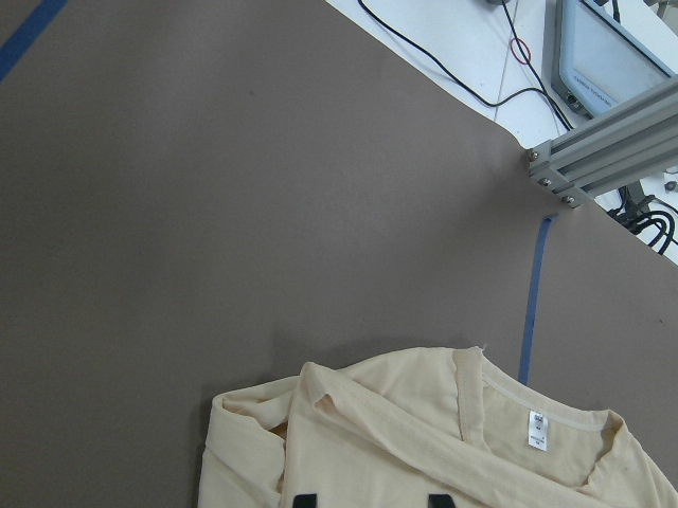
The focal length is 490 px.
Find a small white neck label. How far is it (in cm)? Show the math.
Location: (537, 429)
Edge pixels: (537, 413), (537, 448)
Span in the image = 448 - 413 = 35 px
True span ≈ 2.6 cm
Depth = focal length * true span / span in the image = 490 * 2.6 / 35 = 36.4 cm
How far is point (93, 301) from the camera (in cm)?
24.9
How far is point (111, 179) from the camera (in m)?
0.269
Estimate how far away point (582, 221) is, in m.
0.481
